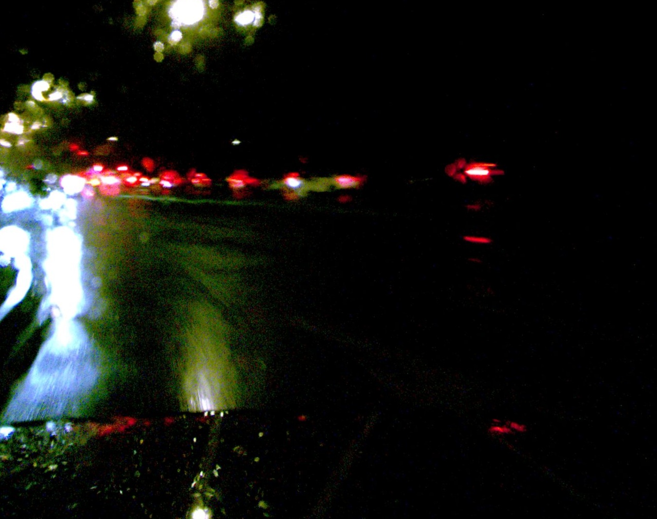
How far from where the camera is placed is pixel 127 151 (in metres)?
72.2

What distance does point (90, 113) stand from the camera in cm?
6807

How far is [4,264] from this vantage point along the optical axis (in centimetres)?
745

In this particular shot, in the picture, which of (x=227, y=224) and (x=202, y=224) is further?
(x=227, y=224)

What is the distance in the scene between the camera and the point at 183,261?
8455 millimetres

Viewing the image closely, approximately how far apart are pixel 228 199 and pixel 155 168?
5843 centimetres

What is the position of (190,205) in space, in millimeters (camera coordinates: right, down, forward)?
(-6356, -2416, 21187)

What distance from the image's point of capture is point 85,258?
28.7 feet

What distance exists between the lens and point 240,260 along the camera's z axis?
8.32m

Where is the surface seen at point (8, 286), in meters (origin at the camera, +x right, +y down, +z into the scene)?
(-4.59, 0.48, 6.15)

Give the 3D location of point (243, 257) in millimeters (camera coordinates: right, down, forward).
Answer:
(-1537, -6, 8620)

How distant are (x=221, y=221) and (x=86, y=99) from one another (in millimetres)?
35983

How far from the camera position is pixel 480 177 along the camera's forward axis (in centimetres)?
1946

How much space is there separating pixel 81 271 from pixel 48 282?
2.46 feet

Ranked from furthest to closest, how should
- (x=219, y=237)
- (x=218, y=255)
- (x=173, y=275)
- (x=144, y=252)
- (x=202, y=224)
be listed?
(x=202, y=224), (x=219, y=237), (x=144, y=252), (x=218, y=255), (x=173, y=275)

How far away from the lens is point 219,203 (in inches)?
795

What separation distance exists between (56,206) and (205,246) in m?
8.23

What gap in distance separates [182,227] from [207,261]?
5247 millimetres

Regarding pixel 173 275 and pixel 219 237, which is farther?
pixel 219 237

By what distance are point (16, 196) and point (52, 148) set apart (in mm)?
53364

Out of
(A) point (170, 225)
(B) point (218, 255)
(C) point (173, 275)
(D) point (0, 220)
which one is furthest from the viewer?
(D) point (0, 220)

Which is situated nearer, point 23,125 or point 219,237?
point 219,237

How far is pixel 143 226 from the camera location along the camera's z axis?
1367cm
